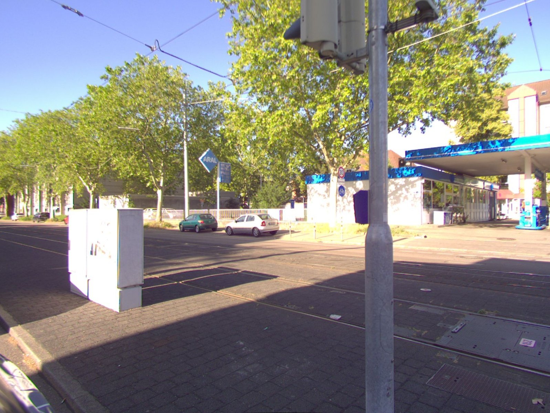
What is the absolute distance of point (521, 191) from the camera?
41256 millimetres

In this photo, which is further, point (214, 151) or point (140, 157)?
point (140, 157)

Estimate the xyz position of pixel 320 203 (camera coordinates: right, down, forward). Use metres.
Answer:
(3.78, -0.24, 28.04)

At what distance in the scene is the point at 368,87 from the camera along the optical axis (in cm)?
187

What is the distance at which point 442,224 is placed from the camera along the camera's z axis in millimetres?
23000

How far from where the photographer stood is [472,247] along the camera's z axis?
13.7 metres

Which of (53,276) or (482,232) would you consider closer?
(53,276)

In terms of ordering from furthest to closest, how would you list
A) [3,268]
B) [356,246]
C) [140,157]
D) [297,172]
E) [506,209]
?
[297,172] → [506,209] → [140,157] → [356,246] → [3,268]

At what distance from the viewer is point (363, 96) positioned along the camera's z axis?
6.05 ft

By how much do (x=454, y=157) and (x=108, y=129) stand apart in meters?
26.1

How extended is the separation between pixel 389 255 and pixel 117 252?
28.0ft

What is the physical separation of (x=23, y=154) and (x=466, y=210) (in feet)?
191

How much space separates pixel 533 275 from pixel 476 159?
18329mm

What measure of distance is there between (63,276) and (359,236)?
14.7 metres

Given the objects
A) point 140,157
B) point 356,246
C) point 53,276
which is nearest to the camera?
point 53,276

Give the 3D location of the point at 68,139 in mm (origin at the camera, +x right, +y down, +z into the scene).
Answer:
(-22955, -7206, 39045)

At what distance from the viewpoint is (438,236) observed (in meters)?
17.6

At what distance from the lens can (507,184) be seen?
186 feet

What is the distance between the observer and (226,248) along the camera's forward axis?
43.2ft

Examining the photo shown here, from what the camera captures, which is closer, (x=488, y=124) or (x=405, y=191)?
(x=405, y=191)

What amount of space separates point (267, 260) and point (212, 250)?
3335mm

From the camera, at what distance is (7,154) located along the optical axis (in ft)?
201

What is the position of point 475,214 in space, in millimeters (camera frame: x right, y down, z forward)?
(19576, 788, 32743)
